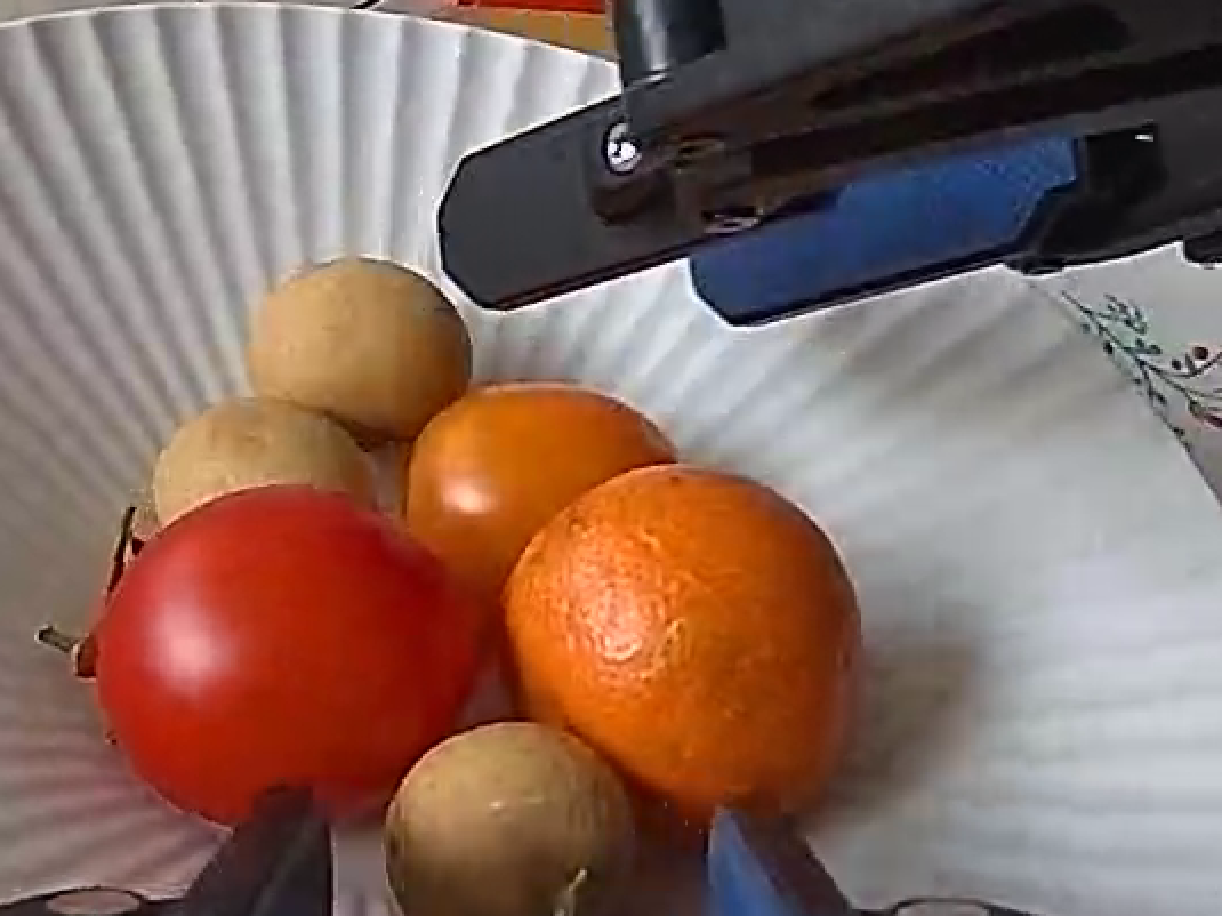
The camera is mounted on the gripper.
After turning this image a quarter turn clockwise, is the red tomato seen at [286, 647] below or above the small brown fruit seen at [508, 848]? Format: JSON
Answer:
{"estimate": "above"}
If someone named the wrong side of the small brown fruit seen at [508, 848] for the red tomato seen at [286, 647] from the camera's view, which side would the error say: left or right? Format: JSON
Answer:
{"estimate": "right"}
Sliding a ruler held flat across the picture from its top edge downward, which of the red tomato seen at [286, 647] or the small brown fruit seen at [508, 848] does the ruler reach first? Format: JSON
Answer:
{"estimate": "the red tomato"}
